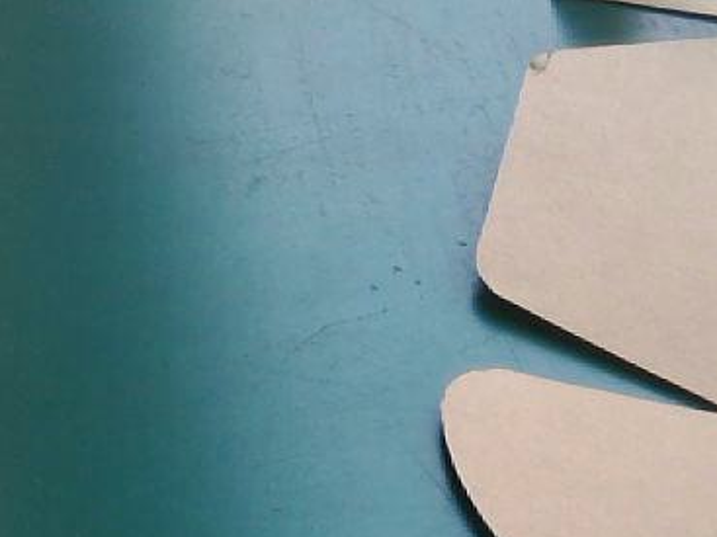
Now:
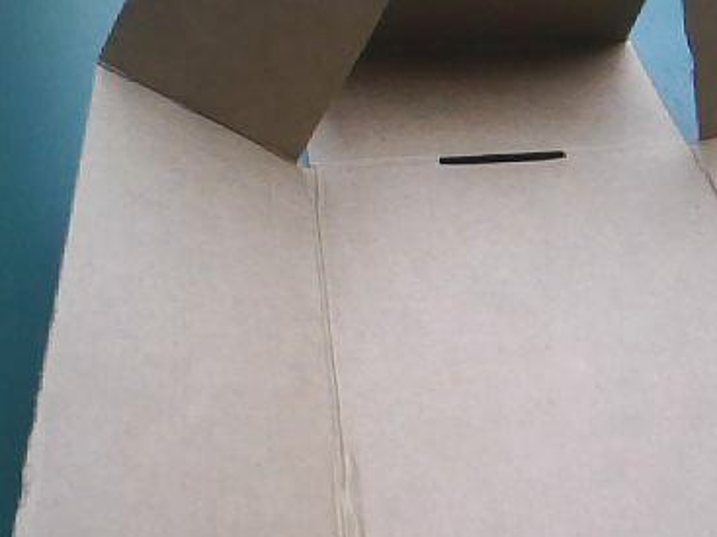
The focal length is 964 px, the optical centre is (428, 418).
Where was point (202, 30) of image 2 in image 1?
out of view
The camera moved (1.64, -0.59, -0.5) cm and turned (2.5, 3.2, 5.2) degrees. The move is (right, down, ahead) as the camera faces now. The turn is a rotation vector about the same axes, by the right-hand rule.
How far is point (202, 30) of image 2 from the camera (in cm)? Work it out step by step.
In image 1: out of view, so can't triangulate
Estimated depth ~ 41.0 cm
